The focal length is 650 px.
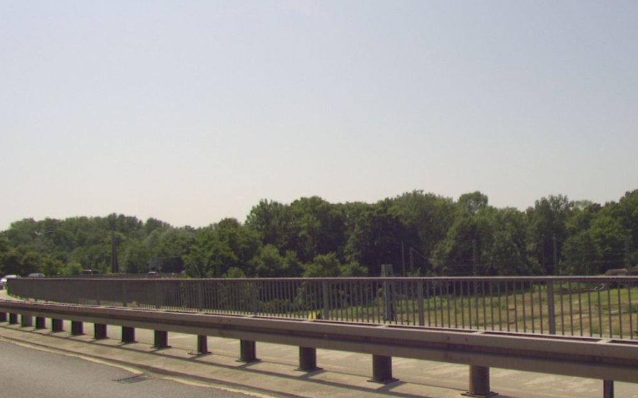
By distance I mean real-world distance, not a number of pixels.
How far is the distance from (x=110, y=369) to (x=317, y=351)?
4502mm

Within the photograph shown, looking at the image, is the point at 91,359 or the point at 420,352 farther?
the point at 91,359

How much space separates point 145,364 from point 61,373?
4.65 ft

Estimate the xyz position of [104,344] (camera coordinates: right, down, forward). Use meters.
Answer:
(-4.22, 2.83, 13.16)

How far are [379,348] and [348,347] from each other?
0.46m

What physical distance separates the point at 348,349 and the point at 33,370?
6.48m

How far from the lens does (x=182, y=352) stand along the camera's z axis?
11239 mm

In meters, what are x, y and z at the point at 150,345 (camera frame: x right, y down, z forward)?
(-3.21, 2.77, 12.71)

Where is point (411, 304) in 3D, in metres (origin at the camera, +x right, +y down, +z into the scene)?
(1.50, 1.66, 10.25)

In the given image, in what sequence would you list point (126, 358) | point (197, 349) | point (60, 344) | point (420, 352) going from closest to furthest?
1. point (420, 352)
2. point (197, 349)
3. point (126, 358)
4. point (60, 344)

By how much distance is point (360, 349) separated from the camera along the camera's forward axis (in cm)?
707

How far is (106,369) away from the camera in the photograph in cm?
1049

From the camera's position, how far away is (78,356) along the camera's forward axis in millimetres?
12149

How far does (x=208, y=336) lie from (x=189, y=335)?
1.54 feet

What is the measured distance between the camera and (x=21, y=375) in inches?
412

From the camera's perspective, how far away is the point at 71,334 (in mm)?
16281

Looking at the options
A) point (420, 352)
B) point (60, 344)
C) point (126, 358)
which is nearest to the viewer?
point (420, 352)

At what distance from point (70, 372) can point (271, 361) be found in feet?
11.2

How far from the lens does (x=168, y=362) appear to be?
10.3 m

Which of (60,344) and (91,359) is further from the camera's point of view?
(60,344)

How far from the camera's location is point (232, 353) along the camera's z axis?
10.7 metres

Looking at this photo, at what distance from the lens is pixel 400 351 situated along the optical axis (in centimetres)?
661

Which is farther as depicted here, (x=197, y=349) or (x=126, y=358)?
(x=126, y=358)
